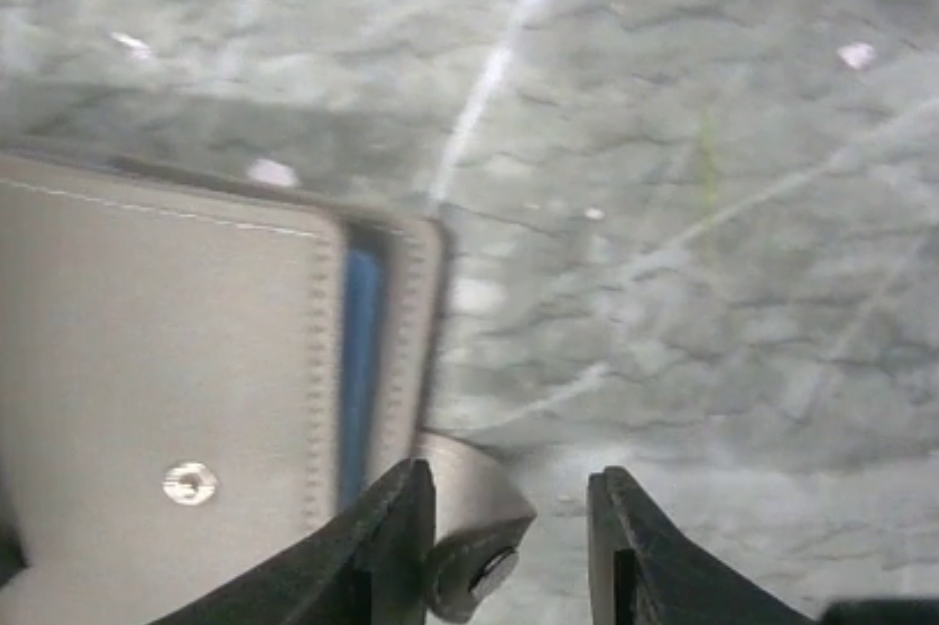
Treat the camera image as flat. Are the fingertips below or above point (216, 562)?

above

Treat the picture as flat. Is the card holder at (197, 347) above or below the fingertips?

above

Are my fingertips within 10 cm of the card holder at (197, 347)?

yes

